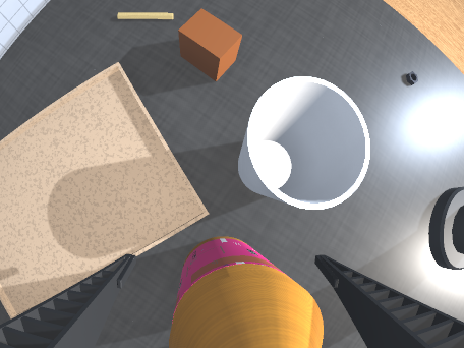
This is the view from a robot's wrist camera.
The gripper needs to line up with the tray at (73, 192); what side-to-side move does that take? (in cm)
Left: 12.2 centimeters.
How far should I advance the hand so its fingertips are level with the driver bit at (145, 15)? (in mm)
125 millimeters.
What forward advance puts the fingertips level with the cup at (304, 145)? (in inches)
2.8 inches.
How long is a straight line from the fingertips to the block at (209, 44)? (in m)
0.152 meters.
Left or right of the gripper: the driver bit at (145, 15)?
Left.
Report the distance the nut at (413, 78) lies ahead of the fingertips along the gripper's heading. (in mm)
131 millimeters.
